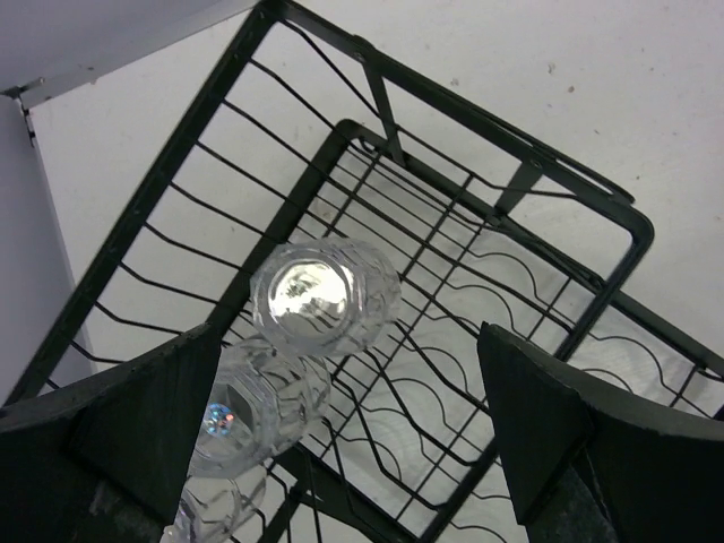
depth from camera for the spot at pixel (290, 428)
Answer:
Approximately 18.9 cm
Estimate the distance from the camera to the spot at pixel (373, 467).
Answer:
Approximately 42.0 cm
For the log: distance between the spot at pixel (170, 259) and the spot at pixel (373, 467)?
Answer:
Approximately 30.3 cm
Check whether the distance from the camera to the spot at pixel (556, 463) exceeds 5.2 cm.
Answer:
Yep
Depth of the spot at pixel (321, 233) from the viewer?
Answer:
Approximately 43.8 cm
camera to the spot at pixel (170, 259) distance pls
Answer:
Approximately 47.6 cm
